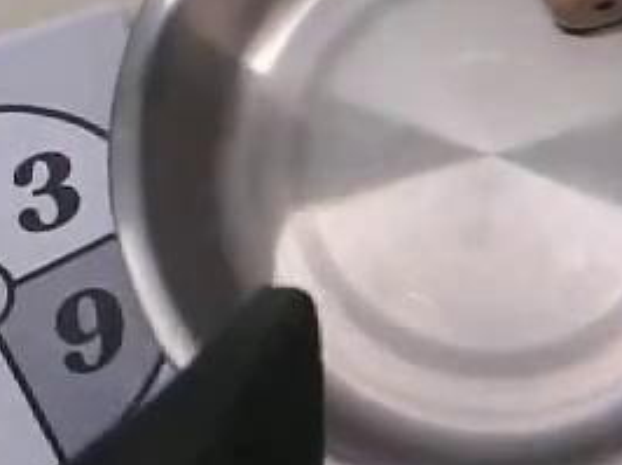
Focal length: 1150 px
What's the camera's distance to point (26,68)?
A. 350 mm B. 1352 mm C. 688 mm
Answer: A
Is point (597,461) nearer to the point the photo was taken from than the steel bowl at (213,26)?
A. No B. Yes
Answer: B
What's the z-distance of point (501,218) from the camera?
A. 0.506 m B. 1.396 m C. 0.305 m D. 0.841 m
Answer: C
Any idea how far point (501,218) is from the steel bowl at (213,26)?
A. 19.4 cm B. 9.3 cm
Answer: B
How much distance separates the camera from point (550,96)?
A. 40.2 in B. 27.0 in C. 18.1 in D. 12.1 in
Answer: D
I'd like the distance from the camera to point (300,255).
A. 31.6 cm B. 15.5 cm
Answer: A
